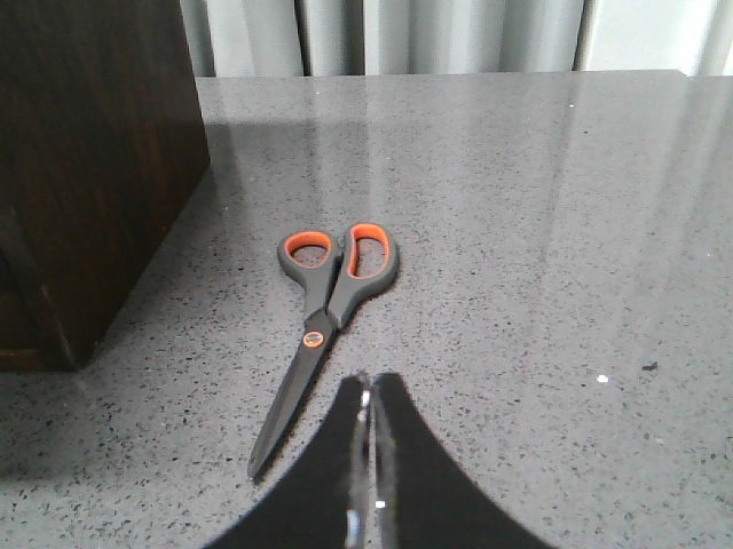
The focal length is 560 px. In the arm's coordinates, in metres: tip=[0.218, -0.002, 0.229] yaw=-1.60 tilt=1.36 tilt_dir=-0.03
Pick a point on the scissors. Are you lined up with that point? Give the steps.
Scissors: at (335, 286)
Going straight down, the gripper lands: below the image
Error right in the image ≈ -0.024 m
Error up in the image ≈ 0.195 m
Image right, in the arm's axes = (cos(yaw), sin(yaw)) = (cos(-1.60), sin(-1.60)) = (-0.029, -1.000)
Image up, in the arm's axes = (-sin(yaw), cos(yaw)) = (1.000, -0.029)
Move = error right × image right + error up × image up = -0.024 × (-0.029, -1.000) + 0.195 × (1.000, -0.029) = (0.196, 0.018) m
New position = tip + move = (0.218, -0.002) + (0.196, 0.018) = (0.414, 0.016) m
Length of the move = √(0.196² + 0.018²) = 0.197 m
Lined up (within 0.02 m)? 0.197 ≥ 0.02, so no
